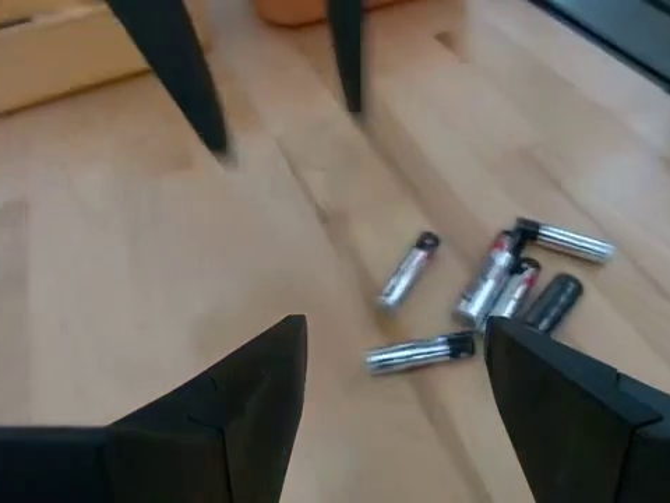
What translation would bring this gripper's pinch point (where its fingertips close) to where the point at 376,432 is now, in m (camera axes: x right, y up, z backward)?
(-0.002, -0.048, -0.060)

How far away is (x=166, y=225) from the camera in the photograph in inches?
9.58

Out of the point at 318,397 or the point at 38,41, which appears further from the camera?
the point at 38,41

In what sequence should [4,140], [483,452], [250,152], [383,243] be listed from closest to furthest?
1. [483,452]
2. [383,243]
3. [250,152]
4. [4,140]

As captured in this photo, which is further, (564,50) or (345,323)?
(564,50)

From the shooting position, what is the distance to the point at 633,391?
64 mm

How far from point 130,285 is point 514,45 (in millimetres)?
295

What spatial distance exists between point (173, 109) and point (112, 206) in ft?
0.284

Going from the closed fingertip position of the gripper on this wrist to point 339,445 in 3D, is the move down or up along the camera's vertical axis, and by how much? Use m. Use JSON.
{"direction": "down", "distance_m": 0.052}

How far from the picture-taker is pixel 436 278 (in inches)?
8.13

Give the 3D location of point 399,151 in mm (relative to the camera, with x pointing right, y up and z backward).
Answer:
(38, 58, -260)

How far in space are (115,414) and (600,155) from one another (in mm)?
270

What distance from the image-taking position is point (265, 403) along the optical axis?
7.3 centimetres

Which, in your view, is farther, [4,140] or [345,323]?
[4,140]

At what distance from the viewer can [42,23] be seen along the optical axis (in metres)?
0.279

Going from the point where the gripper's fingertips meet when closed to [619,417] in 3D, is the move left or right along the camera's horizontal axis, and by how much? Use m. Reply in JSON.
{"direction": "right", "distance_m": 0.022}

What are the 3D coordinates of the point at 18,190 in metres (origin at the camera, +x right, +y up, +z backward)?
(-0.182, 0.035, -0.272)

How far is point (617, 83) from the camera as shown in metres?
0.280

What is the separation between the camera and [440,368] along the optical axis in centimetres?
18.1

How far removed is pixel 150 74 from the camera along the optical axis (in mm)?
336

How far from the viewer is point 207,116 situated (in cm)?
12.3

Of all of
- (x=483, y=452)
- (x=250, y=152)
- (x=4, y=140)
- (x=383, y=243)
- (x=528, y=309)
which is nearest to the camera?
(x=483, y=452)

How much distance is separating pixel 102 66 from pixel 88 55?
0.011 metres

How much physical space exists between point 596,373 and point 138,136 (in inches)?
11.51

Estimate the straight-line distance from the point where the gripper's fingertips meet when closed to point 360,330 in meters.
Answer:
0.088

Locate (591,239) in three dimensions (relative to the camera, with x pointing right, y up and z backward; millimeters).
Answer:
(118, 5, -201)

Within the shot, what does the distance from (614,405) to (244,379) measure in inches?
2.15
